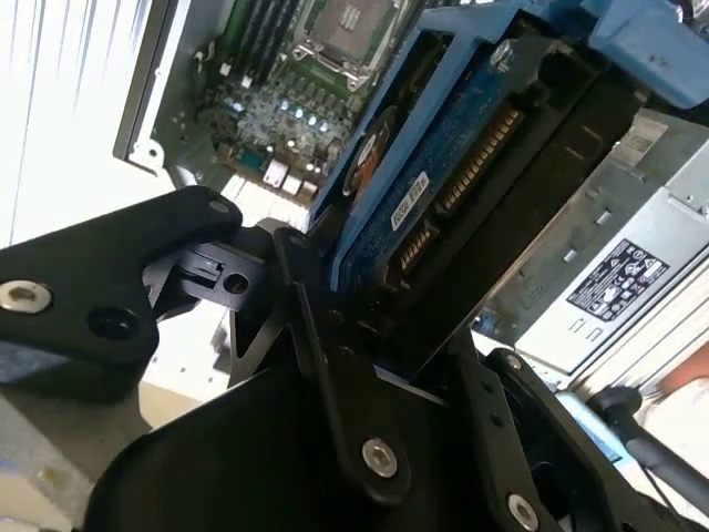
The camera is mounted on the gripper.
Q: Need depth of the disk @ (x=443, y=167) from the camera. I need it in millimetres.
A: 95 mm
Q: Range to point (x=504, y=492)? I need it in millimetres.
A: 69 mm
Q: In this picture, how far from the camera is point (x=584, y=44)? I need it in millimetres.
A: 77 mm
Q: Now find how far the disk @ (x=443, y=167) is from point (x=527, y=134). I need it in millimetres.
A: 19 mm
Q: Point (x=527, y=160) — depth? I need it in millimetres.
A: 83 mm
